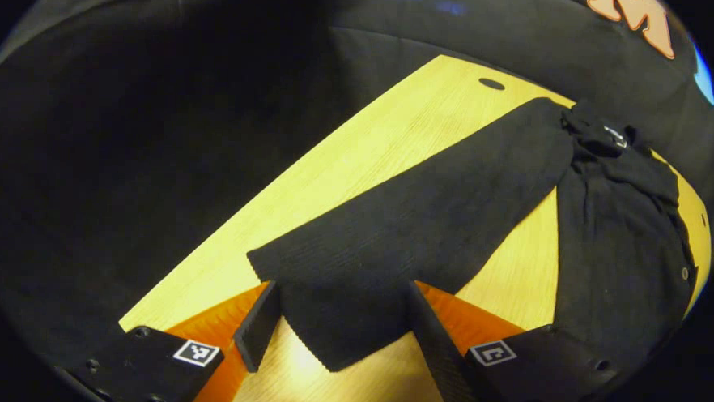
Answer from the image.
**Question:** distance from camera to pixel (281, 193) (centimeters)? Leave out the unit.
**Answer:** 17.4

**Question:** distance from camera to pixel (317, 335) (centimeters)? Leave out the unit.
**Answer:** 11.2

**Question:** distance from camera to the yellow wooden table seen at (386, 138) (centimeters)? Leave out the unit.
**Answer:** 22.8

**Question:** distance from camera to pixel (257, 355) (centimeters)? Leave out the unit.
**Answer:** 8.6

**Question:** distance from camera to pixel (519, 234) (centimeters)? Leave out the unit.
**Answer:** 16.0

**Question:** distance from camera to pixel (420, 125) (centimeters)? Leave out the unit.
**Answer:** 25.0

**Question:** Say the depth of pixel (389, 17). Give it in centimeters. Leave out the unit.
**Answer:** 57.9

